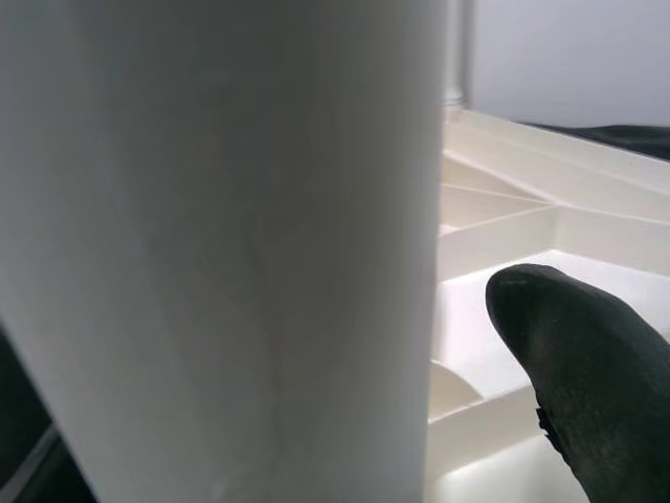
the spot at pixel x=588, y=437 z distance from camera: 6.5 centimetres.
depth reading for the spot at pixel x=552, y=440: 7.7 centimetres.
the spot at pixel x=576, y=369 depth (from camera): 7.2 centimetres.
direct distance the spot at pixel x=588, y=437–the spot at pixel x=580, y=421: 0.3 centimetres.
